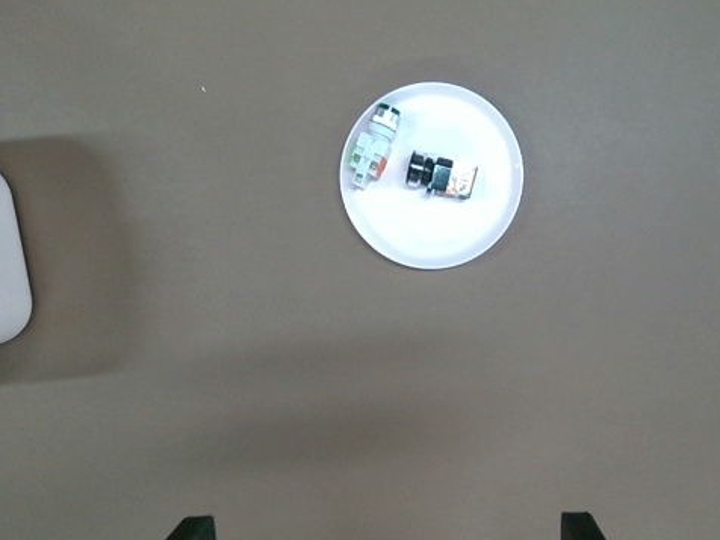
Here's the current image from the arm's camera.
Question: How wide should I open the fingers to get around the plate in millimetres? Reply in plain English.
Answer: I'd put it at 185 mm.

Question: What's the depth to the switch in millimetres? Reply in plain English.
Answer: Approximately 579 mm.

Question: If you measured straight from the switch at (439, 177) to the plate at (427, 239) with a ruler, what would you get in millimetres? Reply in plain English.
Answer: Roughly 67 mm in a straight line.

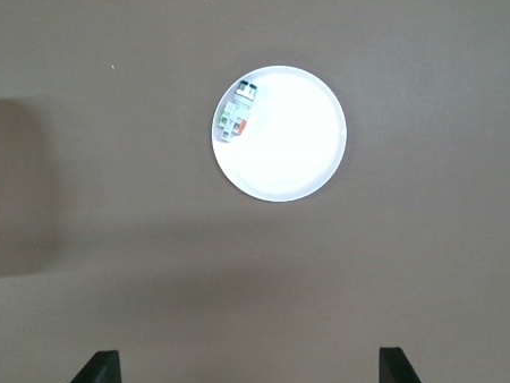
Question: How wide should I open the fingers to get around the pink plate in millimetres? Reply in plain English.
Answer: I'd put it at 186 mm.

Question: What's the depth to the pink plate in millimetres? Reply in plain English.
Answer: Approximately 616 mm.

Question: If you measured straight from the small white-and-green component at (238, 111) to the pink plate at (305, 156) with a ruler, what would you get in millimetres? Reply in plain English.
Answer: Roughly 112 mm in a straight line.

